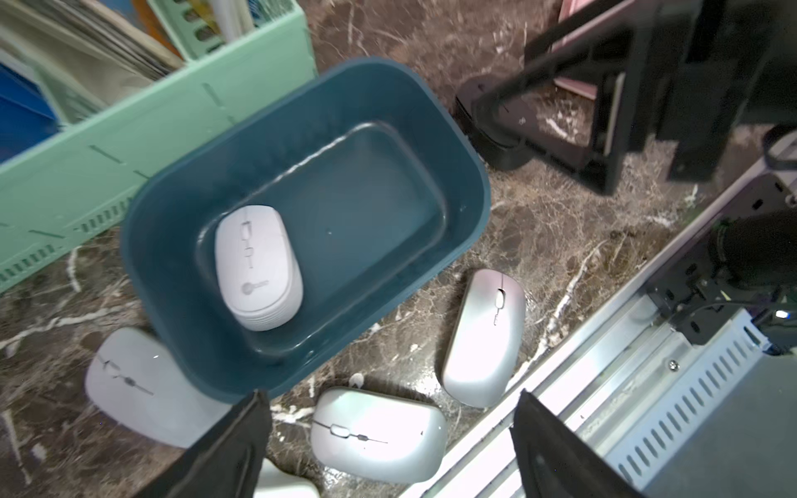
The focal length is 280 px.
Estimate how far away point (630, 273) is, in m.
0.280
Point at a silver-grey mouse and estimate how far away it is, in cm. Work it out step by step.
Pixel: (488, 333)
Opposite edges: (455, 330), (519, 349)
Size in pixels = sqrt((519 - 455)^2 + (349 - 330)^2) = 67 px
Real size ≈ 5.7 cm
Distance from the camera = focal length * real size / size in pixels = 280 * 5.7 / 67 = 23.8 cm
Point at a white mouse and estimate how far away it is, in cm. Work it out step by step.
Pixel: (258, 274)
Opposite edges: (240, 208), (272, 328)
Size in pixels = sqrt((272 - 240)^2 + (328 - 208)^2) = 124 px
Real size ≈ 9.9 cm
Distance from the camera = focal length * real size / size in pixels = 280 * 9.9 / 124 = 22.4 cm
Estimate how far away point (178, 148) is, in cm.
22.2
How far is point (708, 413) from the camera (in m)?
0.262
